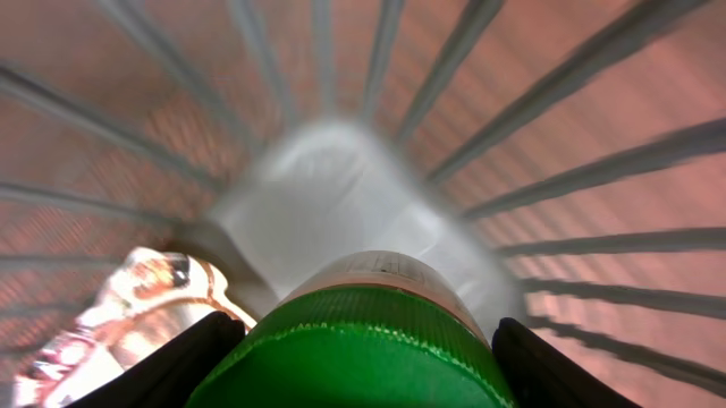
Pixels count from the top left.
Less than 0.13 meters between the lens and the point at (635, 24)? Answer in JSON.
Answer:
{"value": true}
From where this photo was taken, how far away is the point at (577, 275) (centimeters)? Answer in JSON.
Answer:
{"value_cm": 20.1}
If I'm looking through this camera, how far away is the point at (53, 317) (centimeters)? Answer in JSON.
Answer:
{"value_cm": 21.9}
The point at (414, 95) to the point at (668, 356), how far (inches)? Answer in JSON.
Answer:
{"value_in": 6.6}
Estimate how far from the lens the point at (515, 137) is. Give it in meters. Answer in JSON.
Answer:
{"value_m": 0.156}
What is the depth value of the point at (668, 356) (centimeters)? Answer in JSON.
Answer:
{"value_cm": 16.4}
